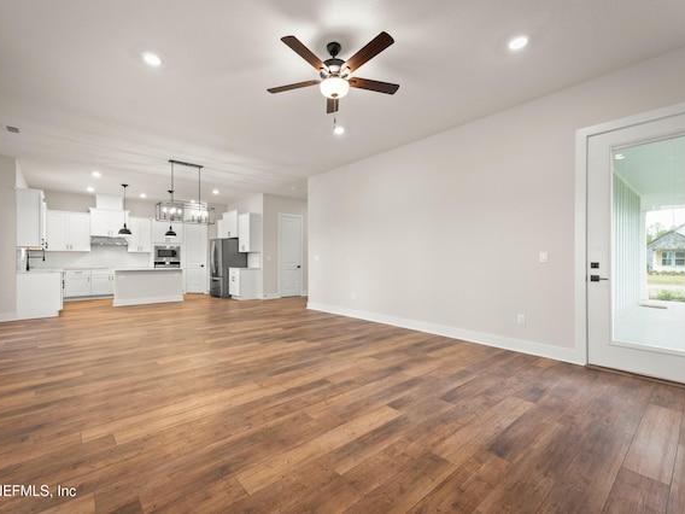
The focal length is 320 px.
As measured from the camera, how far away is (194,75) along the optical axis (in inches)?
122

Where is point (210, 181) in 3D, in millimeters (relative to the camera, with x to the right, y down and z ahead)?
(-3106, -1764, 7315)

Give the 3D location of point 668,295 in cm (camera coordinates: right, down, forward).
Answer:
(299, 35, 304)

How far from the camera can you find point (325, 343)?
162 inches

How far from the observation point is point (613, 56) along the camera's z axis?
296 cm

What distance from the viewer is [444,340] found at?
429 cm

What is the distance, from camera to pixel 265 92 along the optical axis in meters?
3.42

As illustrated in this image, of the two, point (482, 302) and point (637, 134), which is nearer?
point (637, 134)

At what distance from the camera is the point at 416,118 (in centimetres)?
418

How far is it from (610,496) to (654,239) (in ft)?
8.54

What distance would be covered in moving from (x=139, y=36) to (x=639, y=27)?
4.00m

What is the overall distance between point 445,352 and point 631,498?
2.21 metres

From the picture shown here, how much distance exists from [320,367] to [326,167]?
4297 millimetres

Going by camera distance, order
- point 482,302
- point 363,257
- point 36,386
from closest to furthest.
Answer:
point 36,386 < point 482,302 < point 363,257

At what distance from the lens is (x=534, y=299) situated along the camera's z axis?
3742mm

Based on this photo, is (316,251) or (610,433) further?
(316,251)

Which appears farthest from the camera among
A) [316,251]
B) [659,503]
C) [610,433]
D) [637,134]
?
[316,251]

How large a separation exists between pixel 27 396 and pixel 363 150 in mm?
5045

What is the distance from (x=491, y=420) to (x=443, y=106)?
11.0ft

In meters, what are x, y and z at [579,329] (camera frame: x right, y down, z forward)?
(2.45, 0.76, 3.40)

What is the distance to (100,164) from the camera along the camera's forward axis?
5893 millimetres

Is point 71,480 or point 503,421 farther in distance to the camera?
point 503,421

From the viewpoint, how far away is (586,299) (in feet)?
11.1
